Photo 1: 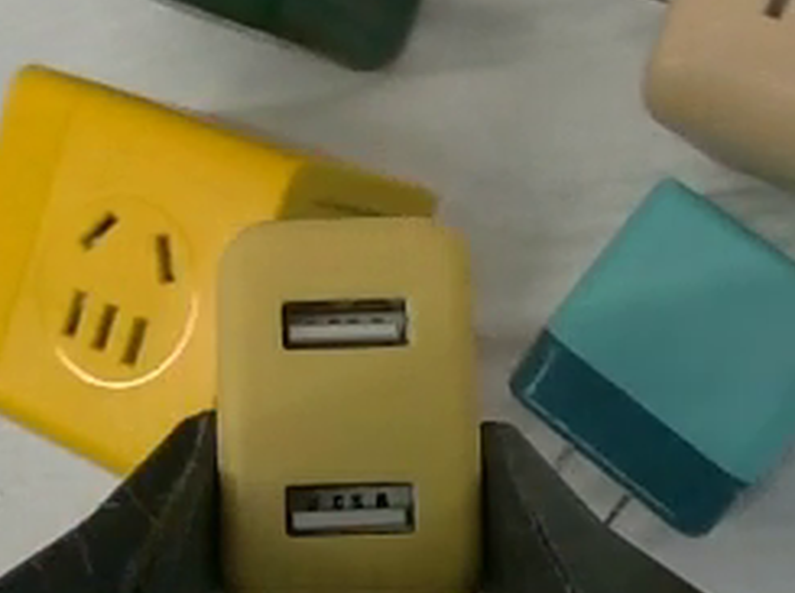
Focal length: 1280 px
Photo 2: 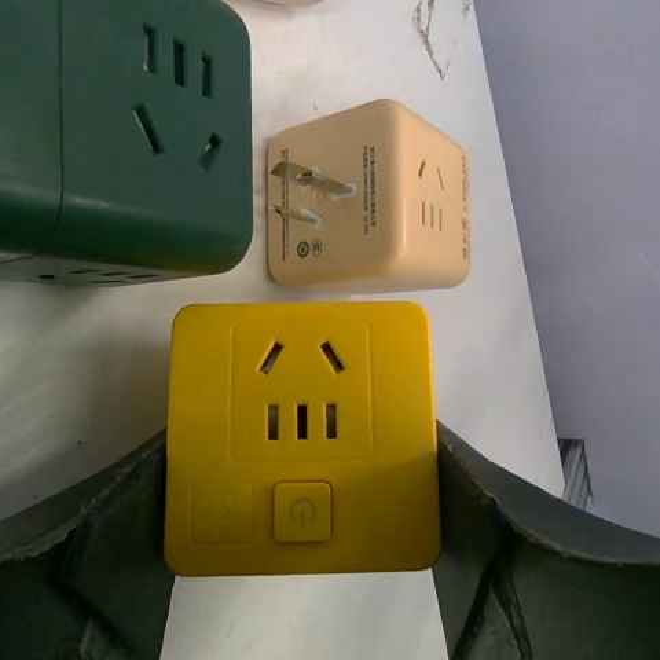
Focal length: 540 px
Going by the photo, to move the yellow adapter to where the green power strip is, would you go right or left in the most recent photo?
left
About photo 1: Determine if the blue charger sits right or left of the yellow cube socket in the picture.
right
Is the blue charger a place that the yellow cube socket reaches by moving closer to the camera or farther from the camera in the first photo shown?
farther
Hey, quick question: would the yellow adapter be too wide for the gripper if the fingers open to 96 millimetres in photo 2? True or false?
false
